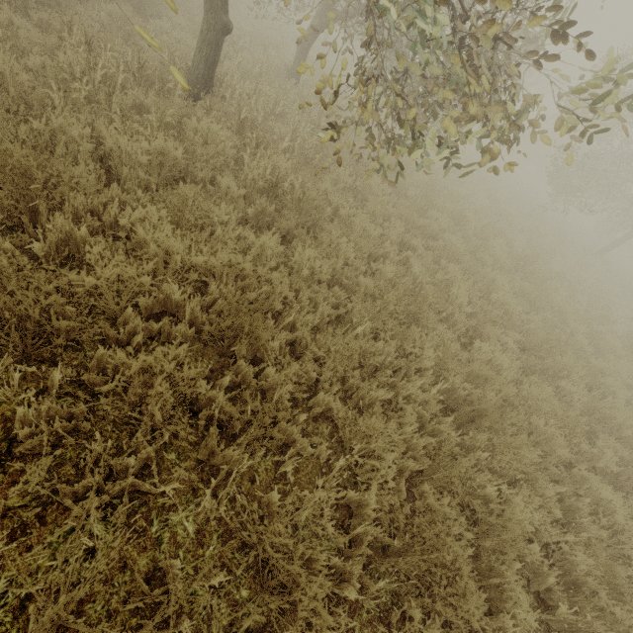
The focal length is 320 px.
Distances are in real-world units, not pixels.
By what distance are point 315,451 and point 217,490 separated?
3.14 ft

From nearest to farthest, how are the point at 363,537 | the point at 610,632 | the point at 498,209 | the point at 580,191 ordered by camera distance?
the point at 363,537
the point at 610,632
the point at 498,209
the point at 580,191

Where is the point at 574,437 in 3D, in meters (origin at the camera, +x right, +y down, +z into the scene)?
(3.81, 1.79, 4.68)

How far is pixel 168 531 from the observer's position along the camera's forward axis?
86.8 inches

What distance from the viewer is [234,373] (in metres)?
3.16

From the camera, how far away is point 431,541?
8.11 ft

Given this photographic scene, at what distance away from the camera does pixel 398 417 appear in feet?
12.0

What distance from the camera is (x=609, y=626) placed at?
3.05m

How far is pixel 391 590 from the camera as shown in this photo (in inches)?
103

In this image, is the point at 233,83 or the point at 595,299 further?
the point at 595,299

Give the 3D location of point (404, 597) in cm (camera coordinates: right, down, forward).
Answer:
(71, 230, 258)

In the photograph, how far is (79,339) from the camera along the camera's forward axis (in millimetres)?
2686

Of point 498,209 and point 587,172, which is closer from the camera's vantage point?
point 498,209

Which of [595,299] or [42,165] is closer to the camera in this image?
[42,165]

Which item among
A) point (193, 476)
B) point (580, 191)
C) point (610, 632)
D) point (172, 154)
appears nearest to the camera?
point (193, 476)

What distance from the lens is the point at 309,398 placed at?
3.45 metres

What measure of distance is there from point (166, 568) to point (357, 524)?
4.92 feet

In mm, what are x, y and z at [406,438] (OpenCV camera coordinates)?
(964, 1315, 3408)

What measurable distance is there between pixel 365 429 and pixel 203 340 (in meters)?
1.86

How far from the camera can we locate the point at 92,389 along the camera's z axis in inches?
99.9

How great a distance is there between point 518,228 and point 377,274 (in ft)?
36.6

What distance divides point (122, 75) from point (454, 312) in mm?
6781

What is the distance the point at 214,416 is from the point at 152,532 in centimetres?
89
